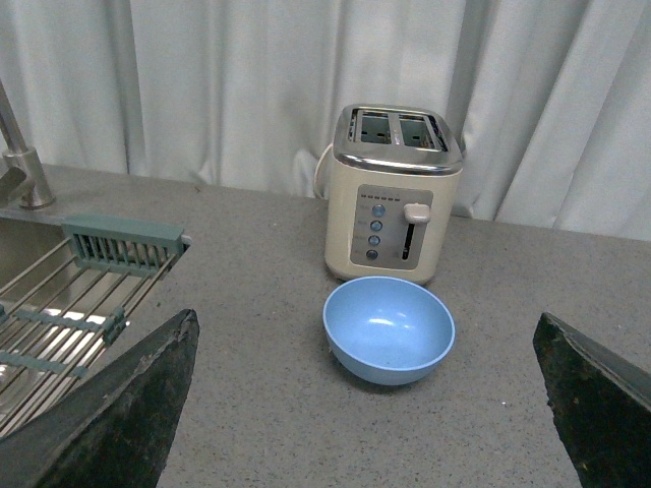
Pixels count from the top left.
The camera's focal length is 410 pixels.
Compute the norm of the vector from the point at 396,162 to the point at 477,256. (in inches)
approximately 10.8 in
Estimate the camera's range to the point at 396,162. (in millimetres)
approximately 434 mm
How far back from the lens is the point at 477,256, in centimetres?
approximately 62.9 cm
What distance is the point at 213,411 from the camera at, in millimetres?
approximately 381 mm
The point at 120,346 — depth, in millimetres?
approximately 442 mm
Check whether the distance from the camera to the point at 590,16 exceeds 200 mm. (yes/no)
yes
